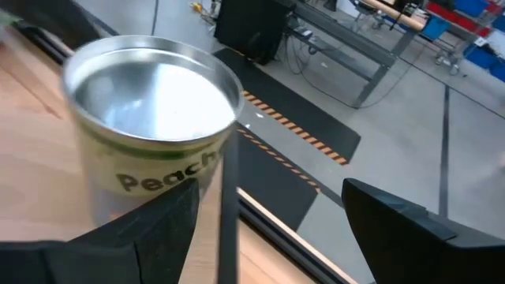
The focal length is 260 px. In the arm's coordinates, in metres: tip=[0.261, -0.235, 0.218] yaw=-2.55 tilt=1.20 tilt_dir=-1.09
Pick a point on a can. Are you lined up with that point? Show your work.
Can: at (155, 101)
Going straight down, the gripper lands at: (245, 238)
Gap right in the picture ≈ -0.058 m
Gap up in the picture ≈ 0.027 m
Picture right, in the arm's axes = (cos(yaw), sin(yaw)) = (cos(-2.55), sin(-2.55)) = (-0.830, -0.558)
Picture up, in the arm's axes = (-sin(yaw), cos(yaw)) = (0.558, -0.830)
Move = gap right × picture right + gap up × picture up = -0.058 × (-0.830, -0.558) + 0.027 × (0.558, -0.830) = (0.063, 0.010) m
Goal = tip + move = (0.261, -0.235) + (0.063, 0.010) = (0.324, -0.225) m
Distance to move = √(0.063² + 0.010²) = 0.064 m
Lined up (within 0.02 m)? 0.064 ≥ 0.02, so no
